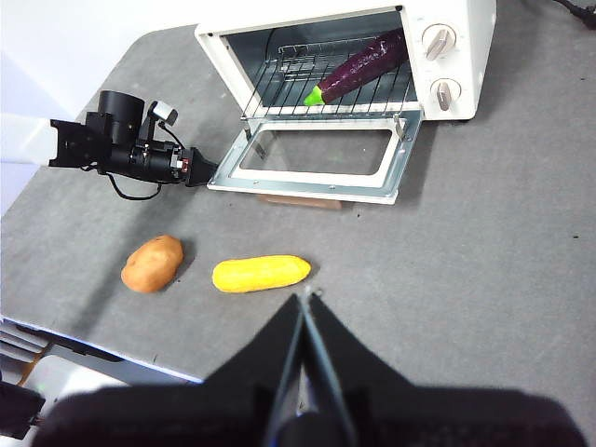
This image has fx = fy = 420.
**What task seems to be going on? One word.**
Cooking

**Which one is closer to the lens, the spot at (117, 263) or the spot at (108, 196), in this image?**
the spot at (117, 263)

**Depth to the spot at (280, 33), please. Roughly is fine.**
approx. 28 inches

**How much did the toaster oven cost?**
Can't tell from the photo.

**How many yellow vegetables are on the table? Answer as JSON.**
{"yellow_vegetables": 1}

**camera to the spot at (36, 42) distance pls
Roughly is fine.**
approx. 50 inches

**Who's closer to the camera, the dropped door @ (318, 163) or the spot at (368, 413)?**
the spot at (368, 413)

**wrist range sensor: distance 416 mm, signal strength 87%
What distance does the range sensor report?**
416 mm

